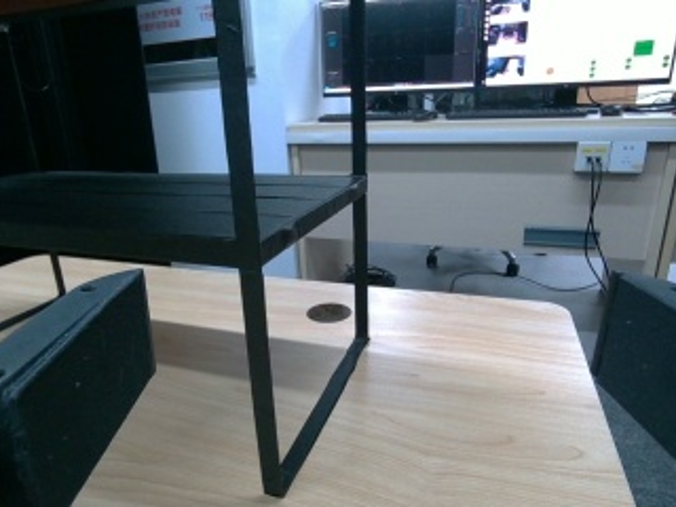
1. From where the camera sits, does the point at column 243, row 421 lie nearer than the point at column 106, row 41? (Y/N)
Y
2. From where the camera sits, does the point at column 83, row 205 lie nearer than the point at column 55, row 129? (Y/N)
Y
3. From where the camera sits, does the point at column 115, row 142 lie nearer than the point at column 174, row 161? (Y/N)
Y
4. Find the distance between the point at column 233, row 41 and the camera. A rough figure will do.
Looks like 4 inches.
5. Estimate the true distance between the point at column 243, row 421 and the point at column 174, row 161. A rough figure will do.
I'd say 28 inches.
